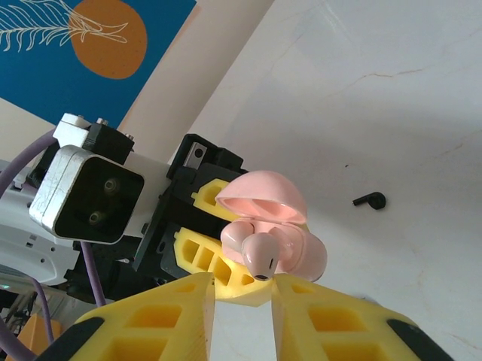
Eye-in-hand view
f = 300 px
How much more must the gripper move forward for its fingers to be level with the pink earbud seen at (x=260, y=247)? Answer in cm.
~1.2 cm

